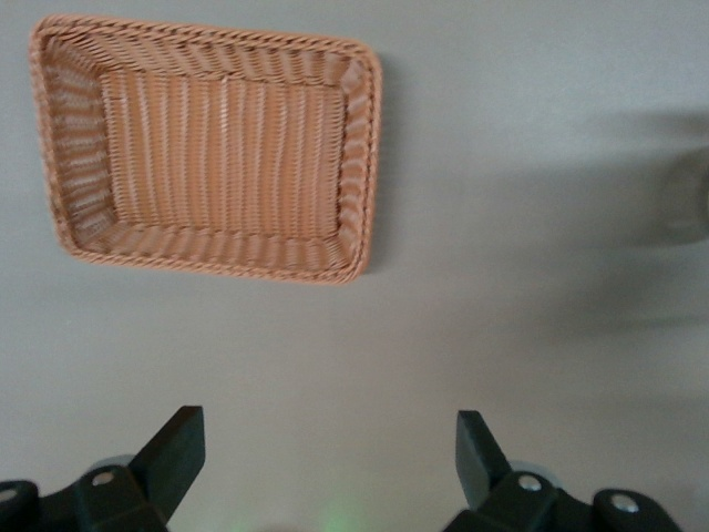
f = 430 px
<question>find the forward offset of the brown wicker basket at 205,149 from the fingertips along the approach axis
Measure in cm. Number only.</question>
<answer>34.2</answer>
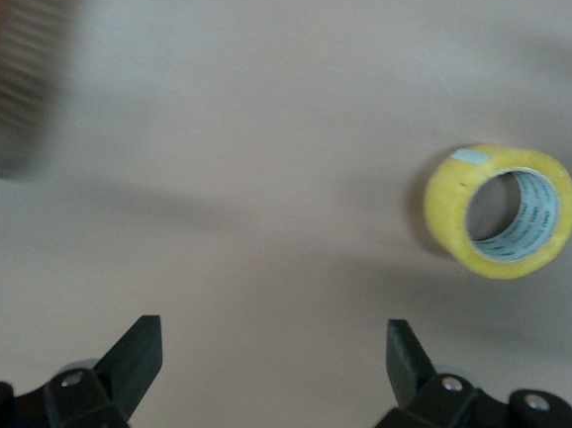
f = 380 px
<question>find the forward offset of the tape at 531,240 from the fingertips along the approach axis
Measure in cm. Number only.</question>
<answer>17.0</answer>
